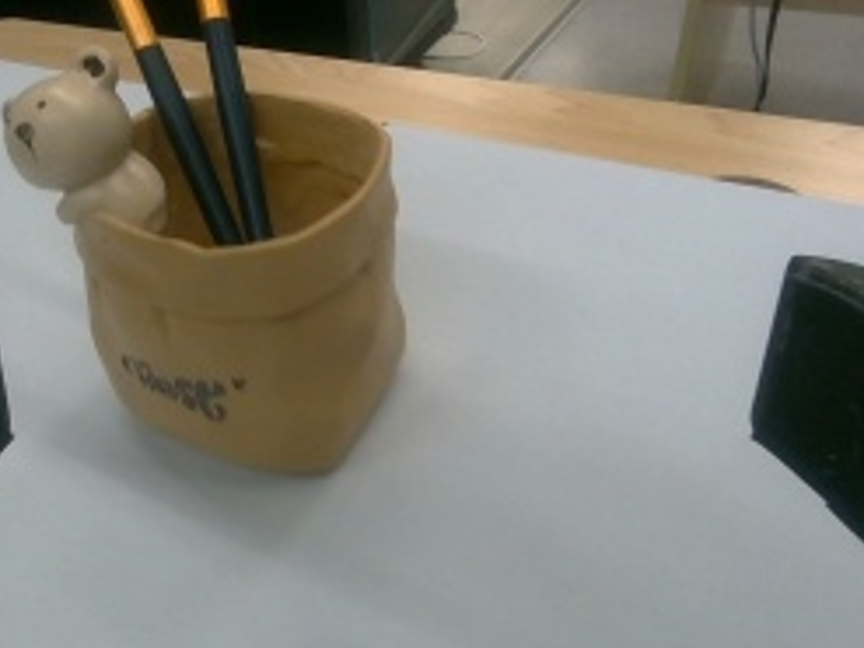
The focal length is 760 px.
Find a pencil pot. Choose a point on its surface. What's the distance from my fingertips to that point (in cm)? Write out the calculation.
Where the fingertips would meet: pixel (384, 349), depth ≈ 11.2 cm
Pencil pot: pixel (250, 331), depth ≈ 16.7 cm
Forward = object depth − fingertip depth = 16.7 − 11.2 = 5.5 cm
Right of the fingertips ≈ -2.5 cm
Down from the fingertips ≈ -0.1 cm
Distance = √(forward² + right² + down²) = √(5.5² + (-2.5)² + (-0.1)²) = 6.0 cm
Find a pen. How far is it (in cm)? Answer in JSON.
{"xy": [173, 110], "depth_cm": 19.5}
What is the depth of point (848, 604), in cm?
16.1
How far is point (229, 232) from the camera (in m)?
0.197
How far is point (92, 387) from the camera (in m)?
0.237
